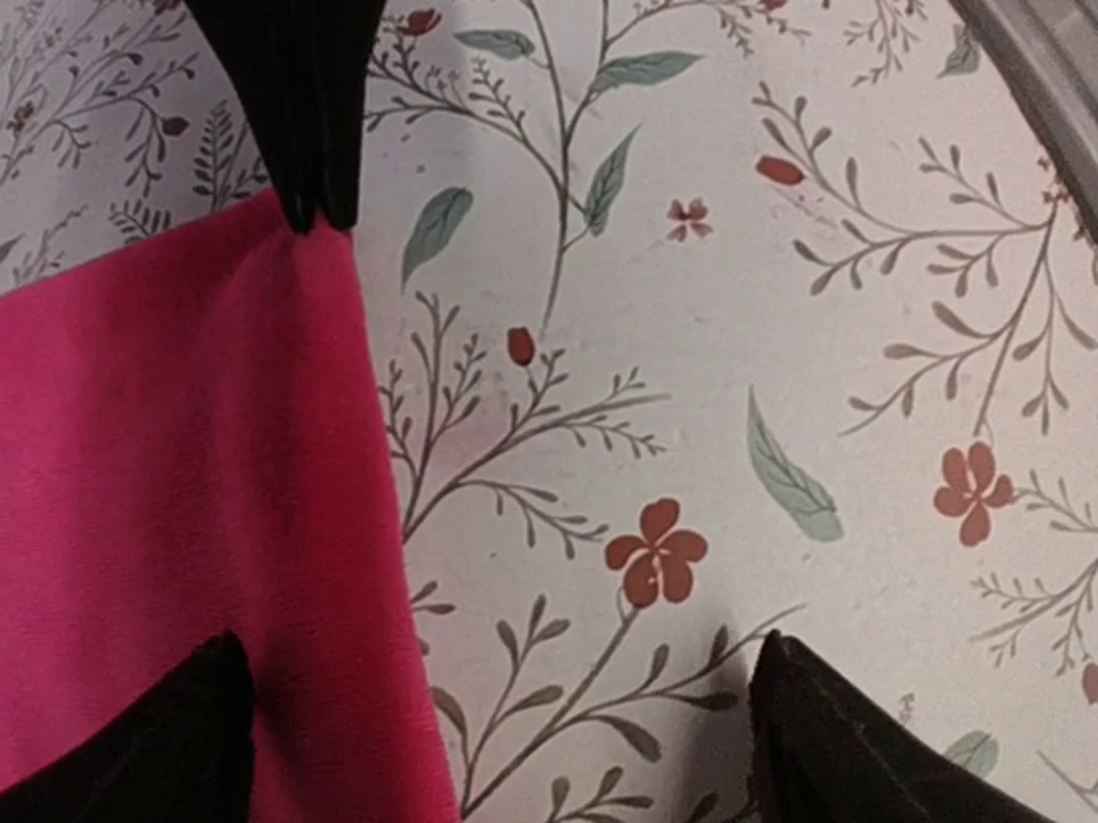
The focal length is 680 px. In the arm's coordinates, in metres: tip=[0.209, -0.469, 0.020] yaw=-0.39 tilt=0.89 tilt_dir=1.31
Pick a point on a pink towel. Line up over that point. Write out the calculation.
Pink towel: at (130, 460)
Going straight down, the gripper lands at: (519, 673)
Gap right in the image ≈ -0.079 m
Gap up in the image ≈ 0.037 m
Image right, in the arm's axes = (cos(yaw), sin(yaw)) = (cos(-0.39), sin(-0.39)) = (0.925, -0.380)
Image up, in the arm's axes = (-sin(yaw), cos(yaw)) = (0.380, 0.925)
Move = gap right × image right + gap up × image up = -0.079 × (0.925, -0.380) + 0.037 × (0.380, 0.925) = (-0.059, 0.064) m
Goal = tip + move = (0.209, -0.469) + (-0.059, 0.064) = (0.150, -0.405) m
Distance to move = √((-0.059)² + 0.064²) = 0.087 m
Lined up before the move (within 0.02 m)? 0.087 ≥ 0.02, so no
